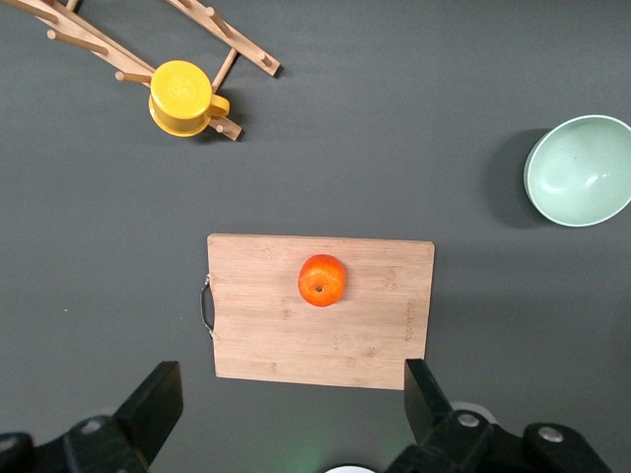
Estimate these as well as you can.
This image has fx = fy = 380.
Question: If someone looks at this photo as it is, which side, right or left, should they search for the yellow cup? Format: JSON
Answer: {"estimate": "left"}

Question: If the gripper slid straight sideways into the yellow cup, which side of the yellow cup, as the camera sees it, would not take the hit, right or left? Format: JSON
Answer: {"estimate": "left"}

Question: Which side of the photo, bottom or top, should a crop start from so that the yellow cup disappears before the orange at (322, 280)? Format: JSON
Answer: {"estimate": "top"}

